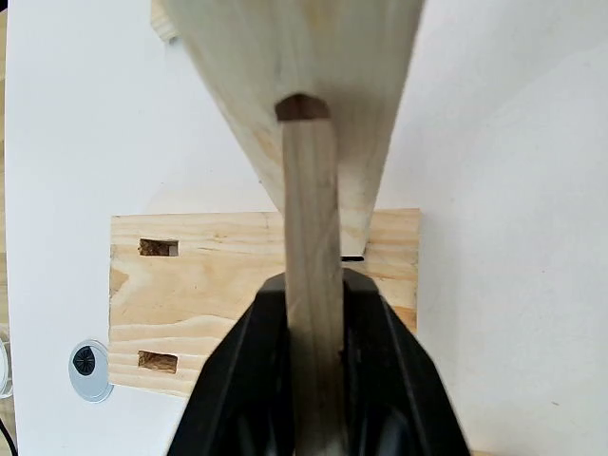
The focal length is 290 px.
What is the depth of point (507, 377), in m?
0.172
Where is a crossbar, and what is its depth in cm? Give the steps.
Position in the image: (312, 218)
Opposite edges: (284, 277), (342, 273)
Size in the image = √((342 − 284)² + (277 − 273)²) = 58 px
Actual size ≈ 1.2 cm
Distance from the camera = focal length × actual size ÷ size in the image = 290 × 1.2 ÷ 58 = 6.0 cm
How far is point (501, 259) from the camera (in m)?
0.175
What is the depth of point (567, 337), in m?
0.165
